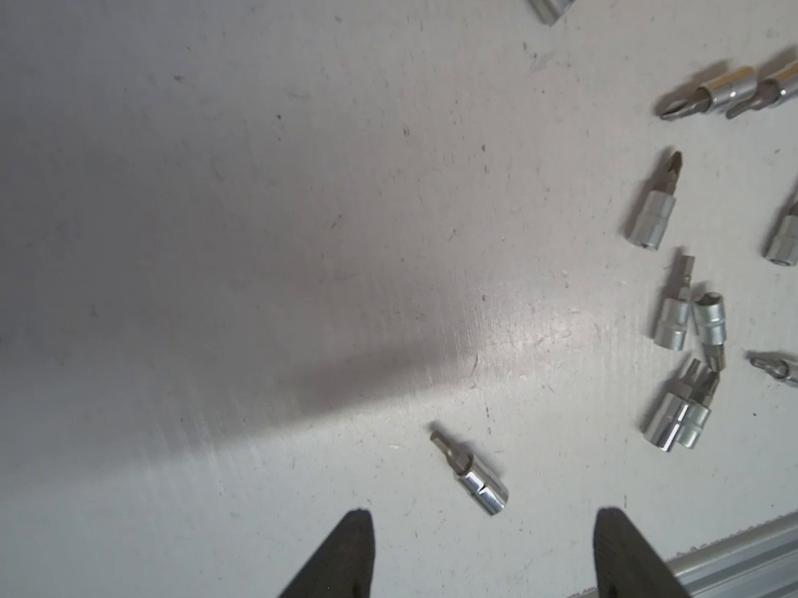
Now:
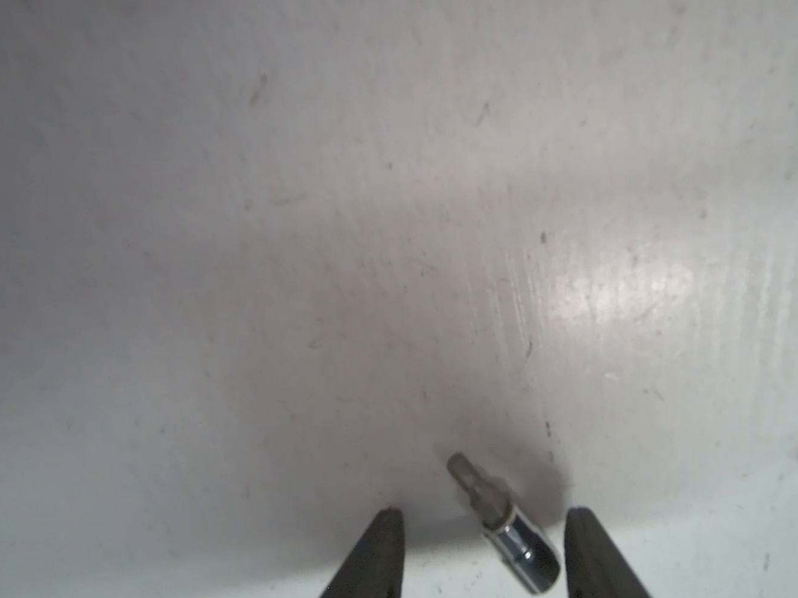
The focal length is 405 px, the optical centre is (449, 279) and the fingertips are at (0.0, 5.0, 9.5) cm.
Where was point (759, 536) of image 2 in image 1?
[618, 482]
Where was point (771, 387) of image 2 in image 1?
[613, 382]
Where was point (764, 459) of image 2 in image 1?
[614, 428]
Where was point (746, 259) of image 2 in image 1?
[591, 309]
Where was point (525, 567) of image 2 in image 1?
[484, 497]
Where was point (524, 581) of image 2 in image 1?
[484, 506]
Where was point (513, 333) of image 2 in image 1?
[467, 352]
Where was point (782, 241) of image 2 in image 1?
[608, 300]
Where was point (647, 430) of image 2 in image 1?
[546, 411]
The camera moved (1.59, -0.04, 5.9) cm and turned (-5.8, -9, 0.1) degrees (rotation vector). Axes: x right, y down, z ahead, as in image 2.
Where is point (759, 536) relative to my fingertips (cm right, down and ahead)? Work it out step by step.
Match in image 1: (618, 482)
Lens distortion: small
With the camera's turn undone = (618, 482) rotated by (5.8, 9, -0.1) degrees = (689, 447)
Shift in y = 447 − 536 = -89 px
Pixels from centre = 447 − 279 = 168 px
Depth = (focal length × move down − pixels from centre × move ahead) / shift = (405 × (-0.04) − 168 × 5.9) / (-89) = (-16.2 − 991.2) / (-89) = -1007.4 / (-89) = 11.3 cm
Right of the camera ≈ 8.7 cm
Down from the camera ≈ 6.7 cm
From the fingertips = (right, down, depth) − fingertips = (8.7, 6.7, 11.3) − (0.0, 5.0, 9.5) = (8.7, 1.7, 1.8) cm
Between the fingers? no
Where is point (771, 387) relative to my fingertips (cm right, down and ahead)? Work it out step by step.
Match in image 1: (613, 382)
Lens distortion: small
With the camera's turn undone = (613, 382) rotated by (5.8, 9, -0.1) degrees = (688, 345)
Shift in x = 688 − 771 = -83 px
Pixels from centre = 688 − 449 = 239 px
Depth = (focal length × move right − pixels from centre × move ahead) / shift = (405 × 1.59 − 239 × 5.9) / (-83) = (643.95 − 1410.1) / (-83) = -766.15 / (-83) = 9.2 cm
Right of the camera ≈ 7.3 cm
Down from the camera ≈ 2.3 cm
From the fingertips = (right, down, depth) − fingertips = (7.3, 2.3, 9.2) − (0.0, 5.0, 9.5) = (7.3, -2.7, -0.3) cm
Between the fingers? no
